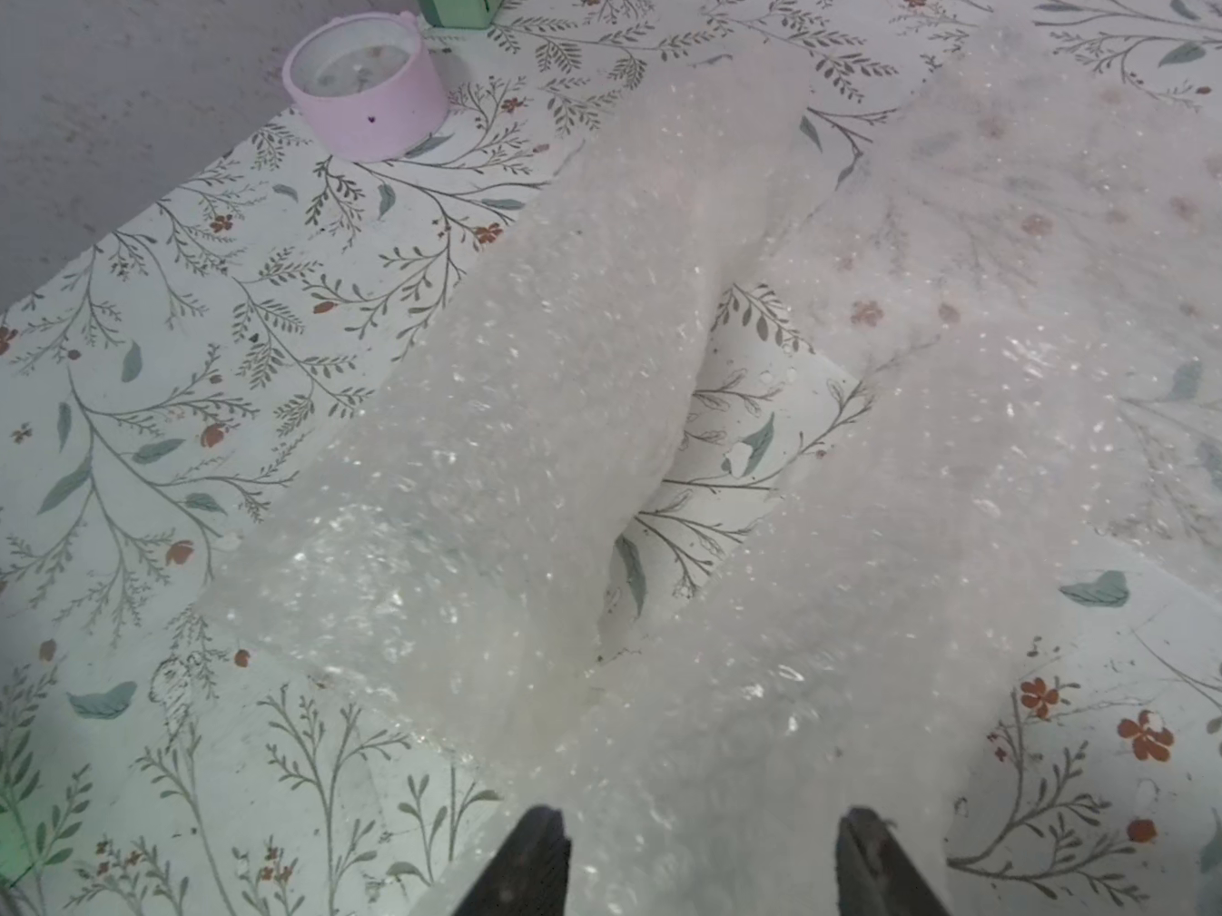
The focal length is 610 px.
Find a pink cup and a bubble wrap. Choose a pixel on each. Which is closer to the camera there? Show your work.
Pink cup: pixel (365, 88), depth ≈ 36.9 cm
Bubble wrap: pixel (419, 576), depth ≈ 15.9 cm
Compare the depths: 15.9 < 36.9
Answer: bubble wrap
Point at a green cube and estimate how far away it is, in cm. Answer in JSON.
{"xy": [462, 13], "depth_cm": 41.7}
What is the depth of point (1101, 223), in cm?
31.6
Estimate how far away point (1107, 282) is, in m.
0.300
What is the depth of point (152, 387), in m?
0.308
